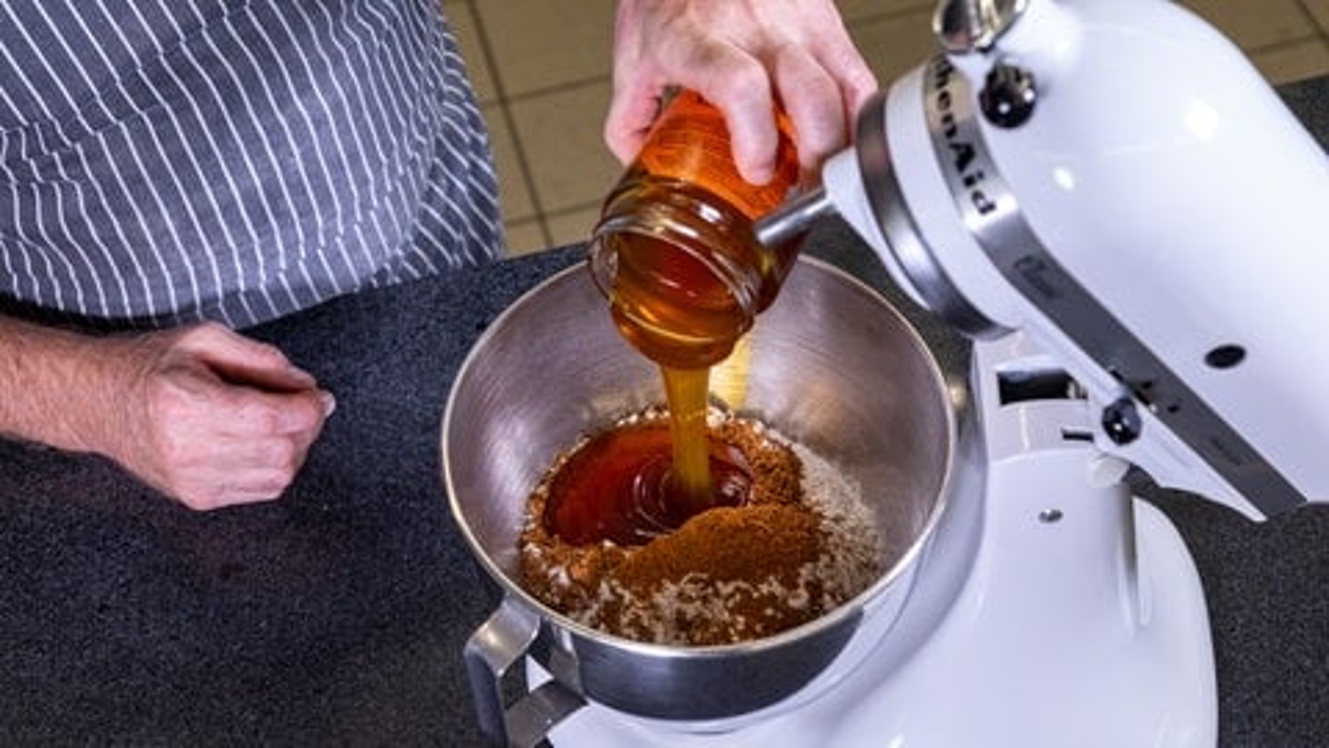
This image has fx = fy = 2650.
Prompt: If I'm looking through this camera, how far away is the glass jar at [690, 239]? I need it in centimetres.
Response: Estimated at 106.9cm.

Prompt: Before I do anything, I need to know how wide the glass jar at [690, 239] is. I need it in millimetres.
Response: Somewhere near 83mm.

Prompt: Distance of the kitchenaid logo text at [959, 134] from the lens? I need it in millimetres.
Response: Approximately 958mm.

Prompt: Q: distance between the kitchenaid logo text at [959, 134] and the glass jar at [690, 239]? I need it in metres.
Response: I'd say 0.150m.

